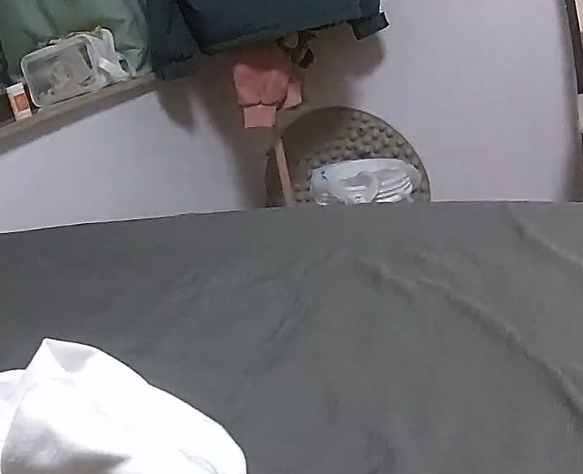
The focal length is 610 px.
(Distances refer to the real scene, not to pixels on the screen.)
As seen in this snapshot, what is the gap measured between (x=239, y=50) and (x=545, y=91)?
810 millimetres

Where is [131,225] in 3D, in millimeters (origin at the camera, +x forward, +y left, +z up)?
(748, 200, 17)

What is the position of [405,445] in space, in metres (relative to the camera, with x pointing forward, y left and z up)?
(0.301, -0.062, -0.107)

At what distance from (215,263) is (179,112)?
3.763ft

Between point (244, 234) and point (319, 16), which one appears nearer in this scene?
point (244, 234)

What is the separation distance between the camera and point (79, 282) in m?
0.607

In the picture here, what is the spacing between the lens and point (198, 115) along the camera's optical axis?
171.1 centimetres

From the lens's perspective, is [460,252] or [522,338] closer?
[522,338]

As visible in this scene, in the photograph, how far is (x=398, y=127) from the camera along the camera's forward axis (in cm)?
173.1

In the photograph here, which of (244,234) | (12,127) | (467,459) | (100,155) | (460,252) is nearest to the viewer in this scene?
(467,459)

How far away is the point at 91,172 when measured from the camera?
1.317 metres

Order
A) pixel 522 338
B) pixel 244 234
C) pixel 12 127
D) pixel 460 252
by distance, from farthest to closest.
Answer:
pixel 12 127
pixel 244 234
pixel 460 252
pixel 522 338

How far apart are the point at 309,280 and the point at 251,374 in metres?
0.127

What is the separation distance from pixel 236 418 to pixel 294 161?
4.811 ft

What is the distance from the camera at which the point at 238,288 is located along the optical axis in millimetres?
510

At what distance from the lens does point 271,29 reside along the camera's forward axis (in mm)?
1364

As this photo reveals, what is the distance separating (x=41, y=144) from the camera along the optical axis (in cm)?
118.2

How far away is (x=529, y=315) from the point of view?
393 millimetres

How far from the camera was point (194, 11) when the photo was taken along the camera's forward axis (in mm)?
1370

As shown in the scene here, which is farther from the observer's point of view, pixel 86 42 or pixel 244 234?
pixel 86 42

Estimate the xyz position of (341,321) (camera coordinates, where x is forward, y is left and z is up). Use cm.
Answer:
(43.0, -3.6, -6.0)

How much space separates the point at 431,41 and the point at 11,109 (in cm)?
112.2

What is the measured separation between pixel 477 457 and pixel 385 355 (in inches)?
4.39
